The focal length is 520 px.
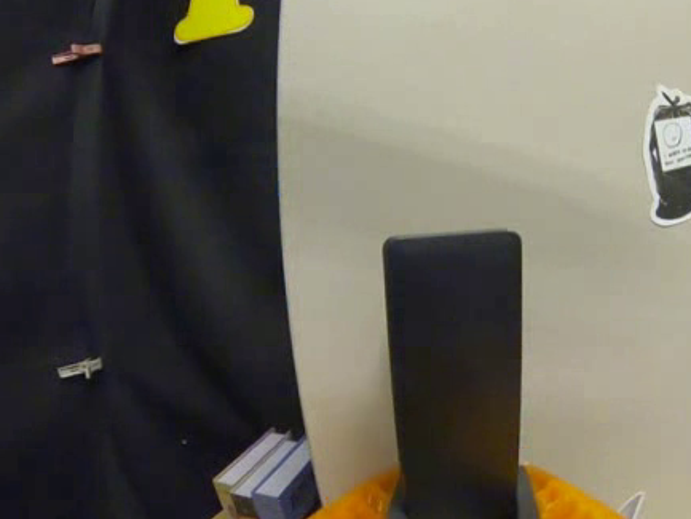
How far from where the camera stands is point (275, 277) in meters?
0.860

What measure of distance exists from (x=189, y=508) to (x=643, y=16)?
1.221 meters

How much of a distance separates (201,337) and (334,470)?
32.63 inches

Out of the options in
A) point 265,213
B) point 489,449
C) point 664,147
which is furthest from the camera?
point 265,213

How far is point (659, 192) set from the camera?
0.473ft

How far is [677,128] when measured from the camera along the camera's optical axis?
0.141 m

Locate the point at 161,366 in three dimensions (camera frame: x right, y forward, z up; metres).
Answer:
(-0.371, 0.973, -0.235)

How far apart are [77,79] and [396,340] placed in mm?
1075

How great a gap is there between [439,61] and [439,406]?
10.6 cm

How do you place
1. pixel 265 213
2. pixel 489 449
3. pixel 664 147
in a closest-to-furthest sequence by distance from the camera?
pixel 489 449, pixel 664 147, pixel 265 213

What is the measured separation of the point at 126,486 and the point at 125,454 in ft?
0.278

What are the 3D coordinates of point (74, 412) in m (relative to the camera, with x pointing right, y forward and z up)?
(-0.560, 0.904, -0.338)

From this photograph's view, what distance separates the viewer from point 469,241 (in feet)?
0.364

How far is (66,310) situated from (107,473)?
393 mm

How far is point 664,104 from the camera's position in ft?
0.458

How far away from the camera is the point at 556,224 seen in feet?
0.472

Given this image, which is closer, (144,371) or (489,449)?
(489,449)

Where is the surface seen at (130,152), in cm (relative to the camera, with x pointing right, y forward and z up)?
(-41.8, 91.9, 22.3)

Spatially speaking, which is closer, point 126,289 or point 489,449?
point 489,449

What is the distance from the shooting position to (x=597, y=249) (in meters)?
0.146

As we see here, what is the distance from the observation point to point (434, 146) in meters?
0.140

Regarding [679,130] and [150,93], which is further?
[150,93]

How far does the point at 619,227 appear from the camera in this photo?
14.5cm
